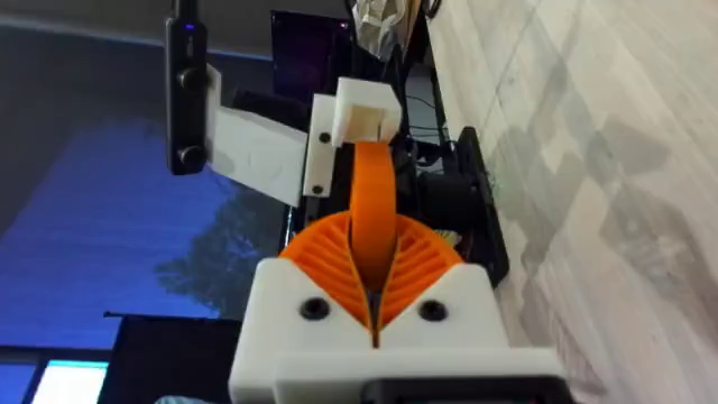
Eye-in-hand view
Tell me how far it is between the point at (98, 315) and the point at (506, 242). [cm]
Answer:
226.4
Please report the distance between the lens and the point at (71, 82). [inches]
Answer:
106.3
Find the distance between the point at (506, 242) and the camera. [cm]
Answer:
39.2
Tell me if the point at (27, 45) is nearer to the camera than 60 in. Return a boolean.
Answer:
false
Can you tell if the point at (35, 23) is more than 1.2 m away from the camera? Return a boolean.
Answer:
true
